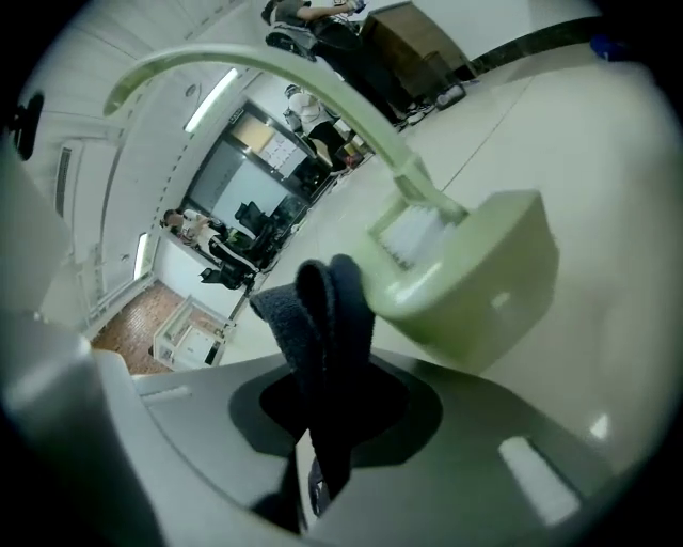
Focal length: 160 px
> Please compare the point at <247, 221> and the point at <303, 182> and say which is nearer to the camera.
The point at <247, 221>
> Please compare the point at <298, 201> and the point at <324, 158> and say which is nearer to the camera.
The point at <324, 158>
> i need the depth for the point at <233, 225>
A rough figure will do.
3.2 m
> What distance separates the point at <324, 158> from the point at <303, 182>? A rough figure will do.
0.7 m
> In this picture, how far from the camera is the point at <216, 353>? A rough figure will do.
2.7 m
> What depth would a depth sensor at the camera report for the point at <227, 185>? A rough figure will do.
2.8 m
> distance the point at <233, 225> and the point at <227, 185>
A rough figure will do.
0.9 m
